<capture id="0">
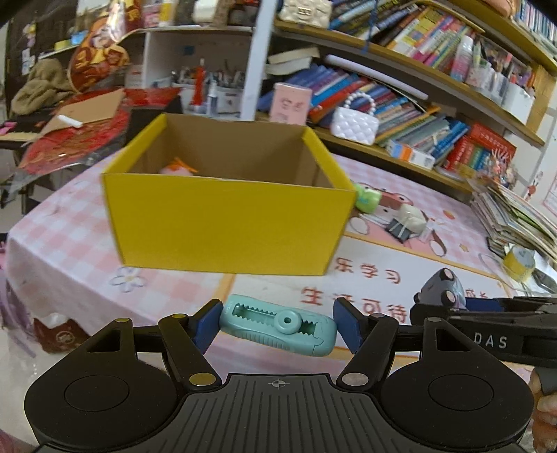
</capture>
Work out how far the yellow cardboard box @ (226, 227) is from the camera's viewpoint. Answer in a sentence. Relative to the camera, the yellow cardboard box @ (226, 227) sits at a depth of 9.3 inches.
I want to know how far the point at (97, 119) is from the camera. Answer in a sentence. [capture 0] In camera coordinates, the point at (97, 119) has a depth of 20.2 inches.
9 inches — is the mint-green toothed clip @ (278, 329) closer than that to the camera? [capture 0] yes
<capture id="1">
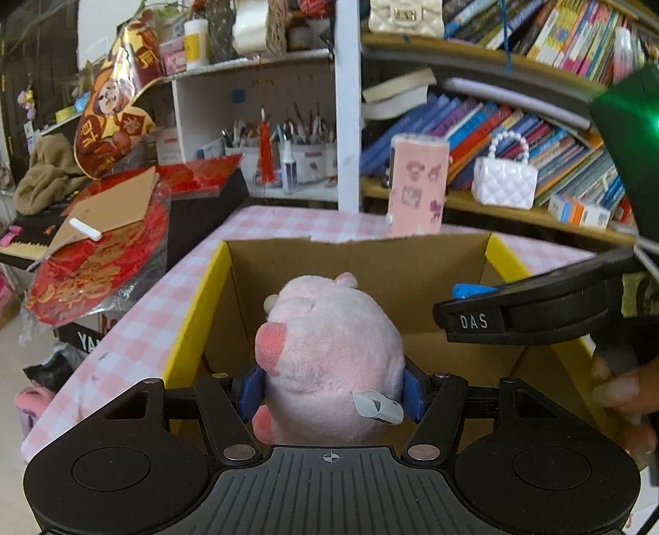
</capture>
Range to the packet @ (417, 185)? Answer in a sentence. From the look of it, the packet @ (417, 185) is 15.9 inches from the camera.
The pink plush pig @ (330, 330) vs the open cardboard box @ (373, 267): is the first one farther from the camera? no
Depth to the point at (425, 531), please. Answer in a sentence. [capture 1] Along the camera's viewing axis, the point at (425, 531) is 1.4 inches out.
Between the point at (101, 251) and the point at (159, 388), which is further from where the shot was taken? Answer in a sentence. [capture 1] Between the point at (159, 388) and the point at (101, 251), the more distant from the lens is the point at (101, 251).
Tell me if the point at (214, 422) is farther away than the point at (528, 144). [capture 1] no
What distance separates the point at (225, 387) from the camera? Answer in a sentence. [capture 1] The distance between the lens and the point at (225, 387) is 3.6 inches.
